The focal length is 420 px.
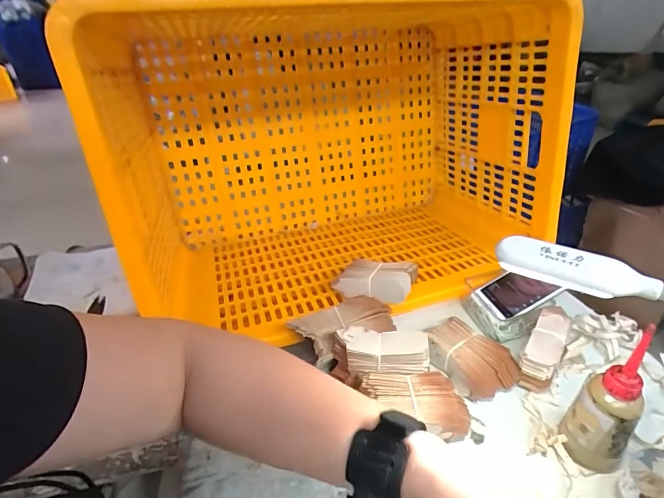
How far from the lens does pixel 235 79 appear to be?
79.7 centimetres

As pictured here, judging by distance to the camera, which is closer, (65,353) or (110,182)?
(65,353)

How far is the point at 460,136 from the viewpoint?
84.1cm

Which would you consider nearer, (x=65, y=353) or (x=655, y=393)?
(x=65, y=353)

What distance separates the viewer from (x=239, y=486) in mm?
449

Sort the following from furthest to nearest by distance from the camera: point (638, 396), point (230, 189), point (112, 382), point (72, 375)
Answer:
point (230, 189) → point (638, 396) → point (112, 382) → point (72, 375)

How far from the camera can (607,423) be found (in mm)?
389

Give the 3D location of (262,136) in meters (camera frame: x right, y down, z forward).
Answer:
(-0.134, -0.222, 0.849)

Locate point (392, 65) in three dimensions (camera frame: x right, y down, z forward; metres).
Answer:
(0.122, -0.364, 0.831)

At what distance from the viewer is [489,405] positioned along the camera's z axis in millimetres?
500

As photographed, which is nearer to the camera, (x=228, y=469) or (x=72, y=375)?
(x=72, y=375)

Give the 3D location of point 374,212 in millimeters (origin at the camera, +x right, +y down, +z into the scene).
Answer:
(98, -82, 954)

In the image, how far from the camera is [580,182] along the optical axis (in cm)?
150.8

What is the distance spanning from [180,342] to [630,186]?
1.59 meters

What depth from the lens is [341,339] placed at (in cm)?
50.9

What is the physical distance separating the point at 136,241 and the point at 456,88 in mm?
635

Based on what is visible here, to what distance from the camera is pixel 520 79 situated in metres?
0.64

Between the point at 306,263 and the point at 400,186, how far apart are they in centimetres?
31.2

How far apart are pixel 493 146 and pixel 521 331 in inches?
13.52

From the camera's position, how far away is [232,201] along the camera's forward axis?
0.87 meters

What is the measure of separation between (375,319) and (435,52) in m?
0.59

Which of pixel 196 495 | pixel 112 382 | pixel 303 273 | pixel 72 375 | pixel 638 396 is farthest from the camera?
pixel 303 273

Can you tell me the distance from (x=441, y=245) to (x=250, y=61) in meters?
0.49
